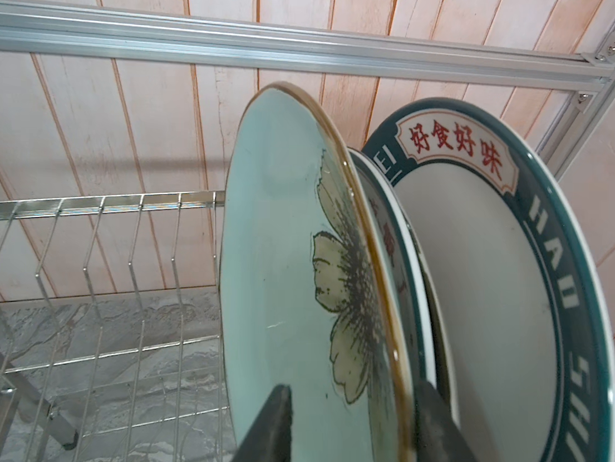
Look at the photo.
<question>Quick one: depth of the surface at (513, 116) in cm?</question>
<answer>47.3 centimetres</answer>
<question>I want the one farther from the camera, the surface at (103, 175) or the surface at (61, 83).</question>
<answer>The surface at (103, 175)</answer>
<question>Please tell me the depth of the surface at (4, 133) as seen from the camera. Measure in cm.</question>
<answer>43.0 centimetres</answer>
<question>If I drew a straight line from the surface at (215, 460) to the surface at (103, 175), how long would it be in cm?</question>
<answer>34.0 centimetres</answer>
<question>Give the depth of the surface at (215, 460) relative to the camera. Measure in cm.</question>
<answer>47.4 centimetres</answer>
